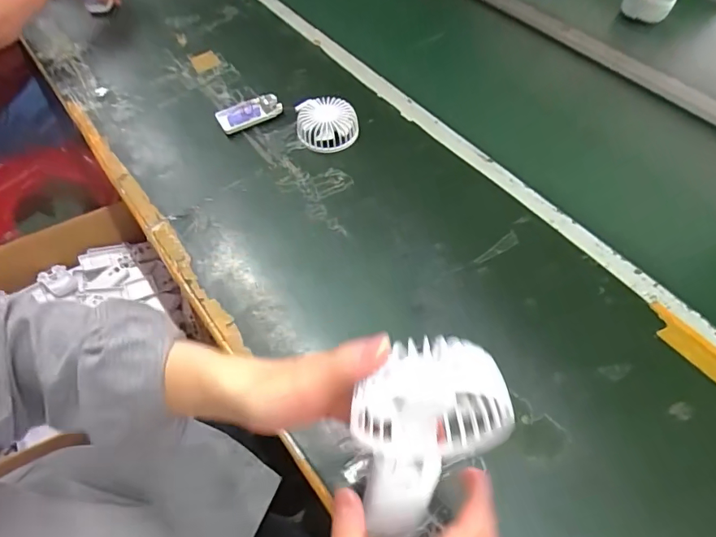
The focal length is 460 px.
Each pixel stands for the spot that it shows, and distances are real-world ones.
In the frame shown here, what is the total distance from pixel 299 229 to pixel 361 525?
1.182 ft

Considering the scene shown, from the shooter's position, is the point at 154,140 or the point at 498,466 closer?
the point at 498,466

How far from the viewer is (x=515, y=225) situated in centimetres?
57.6

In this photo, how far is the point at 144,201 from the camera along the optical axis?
59.9 cm

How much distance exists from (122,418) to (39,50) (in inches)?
29.53

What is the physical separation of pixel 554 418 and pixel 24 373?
0.462 metres

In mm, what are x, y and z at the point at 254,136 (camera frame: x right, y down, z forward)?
(-150, -192, 669)

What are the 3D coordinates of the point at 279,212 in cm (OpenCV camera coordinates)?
(-10.1, -7.2, 59.3)

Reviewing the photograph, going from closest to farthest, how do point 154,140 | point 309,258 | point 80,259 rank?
1. point 309,258
2. point 154,140
3. point 80,259

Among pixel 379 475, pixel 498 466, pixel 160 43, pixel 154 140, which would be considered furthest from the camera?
pixel 160 43

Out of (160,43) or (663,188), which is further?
(663,188)

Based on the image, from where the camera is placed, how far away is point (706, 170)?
1042mm

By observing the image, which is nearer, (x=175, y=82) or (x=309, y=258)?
(x=309, y=258)

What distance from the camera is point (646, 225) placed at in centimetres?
116.3

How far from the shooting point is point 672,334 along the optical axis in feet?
1.627

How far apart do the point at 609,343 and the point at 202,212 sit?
506 millimetres

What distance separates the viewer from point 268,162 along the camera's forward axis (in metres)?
0.640

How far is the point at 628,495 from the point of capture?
418 mm

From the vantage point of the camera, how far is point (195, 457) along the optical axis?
1.791 ft

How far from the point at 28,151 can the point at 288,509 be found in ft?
3.168

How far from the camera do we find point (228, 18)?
2.615 feet

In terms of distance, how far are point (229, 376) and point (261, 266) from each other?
273mm

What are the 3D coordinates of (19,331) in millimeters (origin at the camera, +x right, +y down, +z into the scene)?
(-252, 47, 344)
